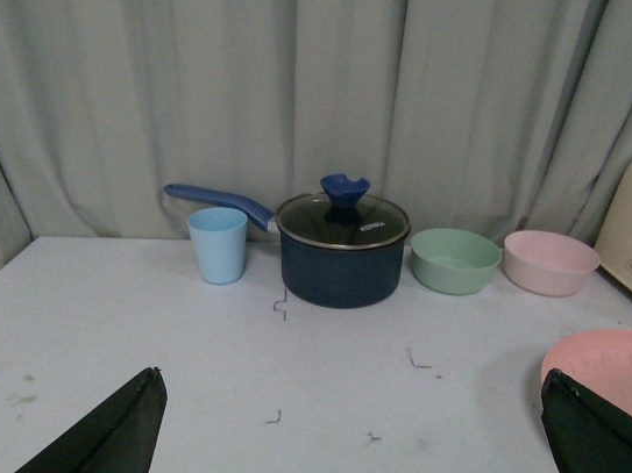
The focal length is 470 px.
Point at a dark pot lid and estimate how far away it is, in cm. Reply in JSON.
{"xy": [375, 222], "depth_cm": 57.4}
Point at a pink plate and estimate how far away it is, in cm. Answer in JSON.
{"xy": [625, 366], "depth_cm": 47.7}
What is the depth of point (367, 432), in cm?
41.9
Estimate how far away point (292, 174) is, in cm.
65.2
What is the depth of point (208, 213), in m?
0.634
